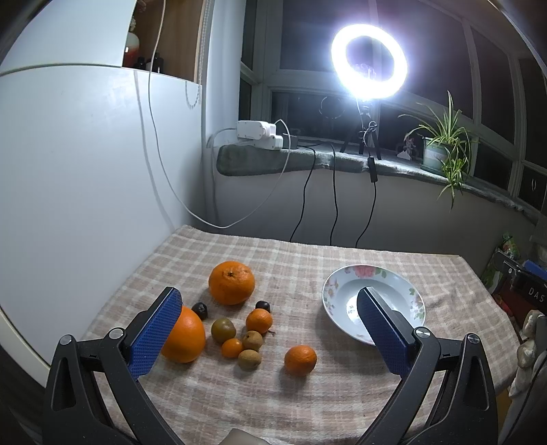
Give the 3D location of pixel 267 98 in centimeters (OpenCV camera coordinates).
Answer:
(-1.2, -80.3, 113.7)

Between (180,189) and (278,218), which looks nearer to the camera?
(180,189)

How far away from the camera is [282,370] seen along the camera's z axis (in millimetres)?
212

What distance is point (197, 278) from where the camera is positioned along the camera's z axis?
14.16 inches

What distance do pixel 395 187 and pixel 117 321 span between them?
70.2 cm

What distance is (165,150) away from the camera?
0.413 meters

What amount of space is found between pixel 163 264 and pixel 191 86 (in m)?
0.457

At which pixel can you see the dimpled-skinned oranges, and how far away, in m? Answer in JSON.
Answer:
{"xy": [231, 282], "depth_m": 0.294}

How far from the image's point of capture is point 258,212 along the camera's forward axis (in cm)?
62.8

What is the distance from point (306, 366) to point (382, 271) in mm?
238

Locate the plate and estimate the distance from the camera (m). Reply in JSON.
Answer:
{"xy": [406, 291], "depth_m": 0.299}

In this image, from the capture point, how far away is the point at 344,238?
0.604 meters

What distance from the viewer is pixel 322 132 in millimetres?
1238

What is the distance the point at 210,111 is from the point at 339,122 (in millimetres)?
947

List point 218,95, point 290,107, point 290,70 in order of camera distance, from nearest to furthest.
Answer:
1. point 218,95
2. point 290,70
3. point 290,107

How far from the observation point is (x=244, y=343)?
0.230m

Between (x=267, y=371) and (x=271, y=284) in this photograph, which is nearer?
(x=267, y=371)

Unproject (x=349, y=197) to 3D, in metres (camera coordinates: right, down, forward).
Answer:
(0.223, -0.084, 0.552)

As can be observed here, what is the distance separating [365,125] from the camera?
1.744 feet
